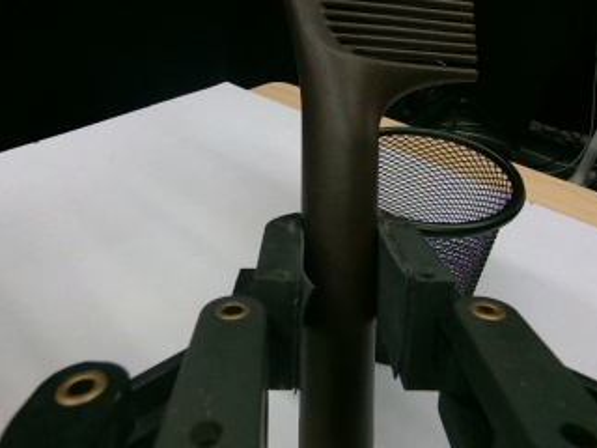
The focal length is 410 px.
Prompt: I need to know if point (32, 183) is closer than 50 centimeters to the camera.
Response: yep

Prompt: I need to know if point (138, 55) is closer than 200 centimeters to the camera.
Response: yep

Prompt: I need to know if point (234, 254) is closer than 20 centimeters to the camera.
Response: nope

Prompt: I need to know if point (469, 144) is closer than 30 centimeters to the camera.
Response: yep

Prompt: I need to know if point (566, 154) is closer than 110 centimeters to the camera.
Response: nope

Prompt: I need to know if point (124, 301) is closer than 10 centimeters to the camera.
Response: nope

